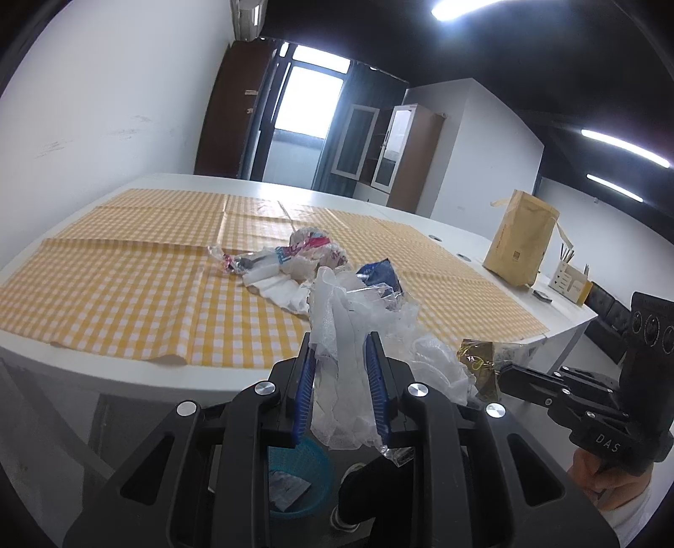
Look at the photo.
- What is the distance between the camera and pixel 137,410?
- Its depth is about 17.6 cm.
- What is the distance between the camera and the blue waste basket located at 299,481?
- Its depth is about 62.7 cm.
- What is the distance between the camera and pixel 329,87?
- Its depth is about 298.3 cm.
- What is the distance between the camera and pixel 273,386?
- Its depth is about 7.9 cm.
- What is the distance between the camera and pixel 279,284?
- Its depth is about 38.7 cm.
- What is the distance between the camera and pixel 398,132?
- Its depth is about 257.2 cm.
